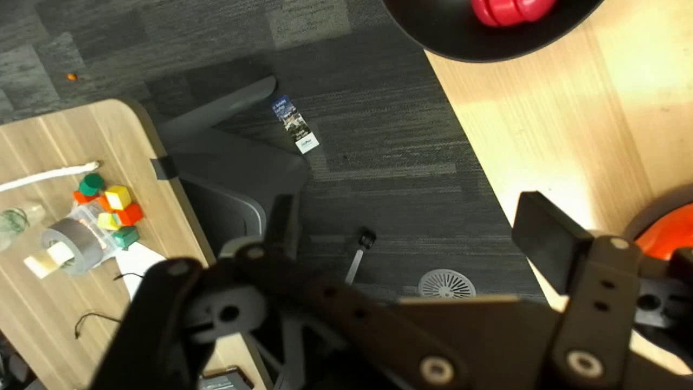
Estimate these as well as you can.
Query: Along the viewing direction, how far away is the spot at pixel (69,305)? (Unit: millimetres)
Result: 926
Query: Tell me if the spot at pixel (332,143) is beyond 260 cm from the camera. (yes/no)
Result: No
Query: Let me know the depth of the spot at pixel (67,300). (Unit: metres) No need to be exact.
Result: 0.92
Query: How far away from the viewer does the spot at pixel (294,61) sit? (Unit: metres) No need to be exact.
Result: 1.29
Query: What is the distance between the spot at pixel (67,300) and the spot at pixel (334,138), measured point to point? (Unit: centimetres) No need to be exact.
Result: 86
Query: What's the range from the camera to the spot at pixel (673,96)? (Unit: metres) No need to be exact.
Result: 0.32
